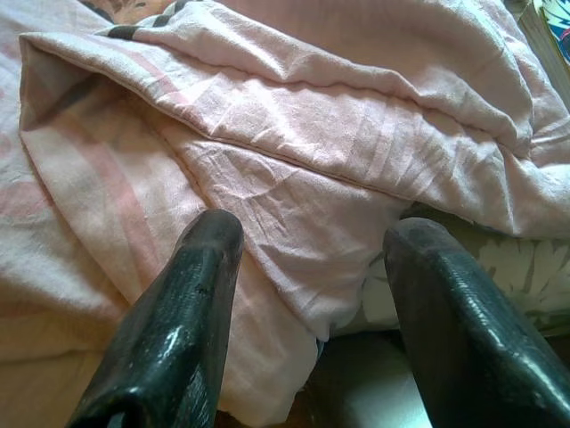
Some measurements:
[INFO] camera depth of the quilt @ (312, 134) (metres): 0.170
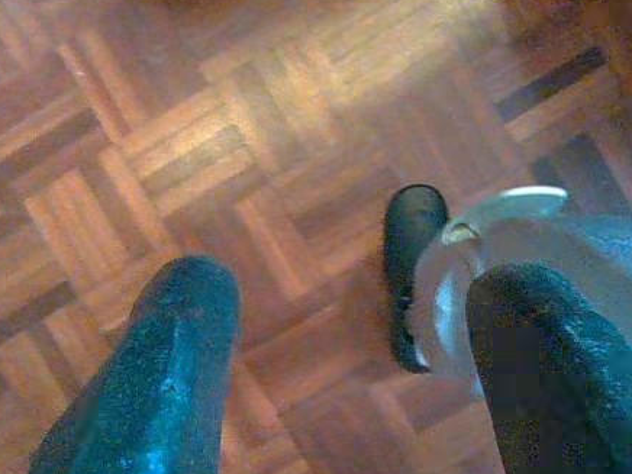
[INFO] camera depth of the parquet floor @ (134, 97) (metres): 0.650
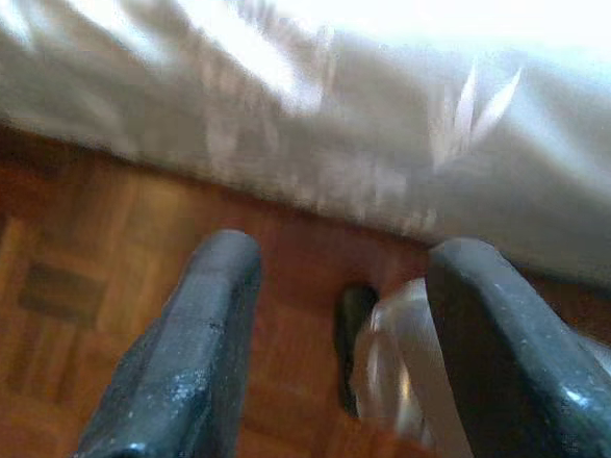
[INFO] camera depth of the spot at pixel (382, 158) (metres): 0.271
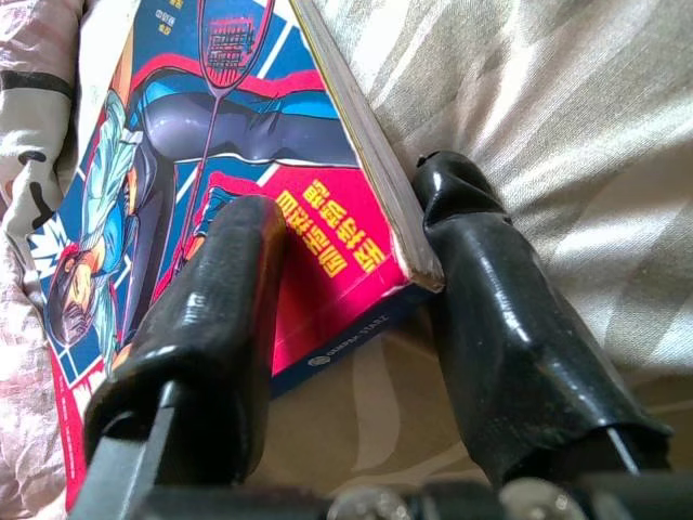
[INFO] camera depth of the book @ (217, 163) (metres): 0.133
